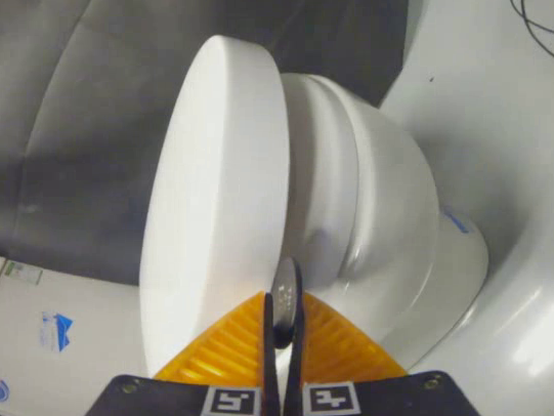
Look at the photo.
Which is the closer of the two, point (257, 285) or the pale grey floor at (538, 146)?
point (257, 285)

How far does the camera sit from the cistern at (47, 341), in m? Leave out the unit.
0.354

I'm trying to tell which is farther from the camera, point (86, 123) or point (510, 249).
point (86, 123)

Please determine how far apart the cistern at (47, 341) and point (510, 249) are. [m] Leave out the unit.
0.668

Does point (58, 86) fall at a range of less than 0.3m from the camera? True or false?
false

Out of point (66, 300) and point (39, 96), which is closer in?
point (66, 300)

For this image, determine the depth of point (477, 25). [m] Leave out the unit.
0.517

